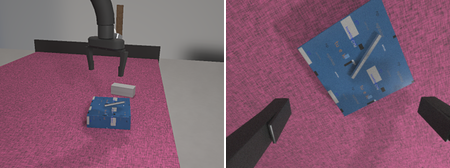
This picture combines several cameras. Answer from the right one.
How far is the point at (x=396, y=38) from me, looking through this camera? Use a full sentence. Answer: The point at (x=396, y=38) sits 20.6 cm from the camera.
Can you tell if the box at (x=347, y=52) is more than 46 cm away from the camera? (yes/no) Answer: no
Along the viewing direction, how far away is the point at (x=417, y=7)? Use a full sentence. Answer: From the viewpoint of this photo, the point at (x=417, y=7) is 23.1 cm away.
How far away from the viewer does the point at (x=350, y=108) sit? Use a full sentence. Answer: The camera is separated from the point at (x=350, y=108) by 25.4 cm.
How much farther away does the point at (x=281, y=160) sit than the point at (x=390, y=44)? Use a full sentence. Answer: Behind the point at (x=390, y=44), at a greater camera distance, sits the point at (x=281, y=160), by 16.3 cm.
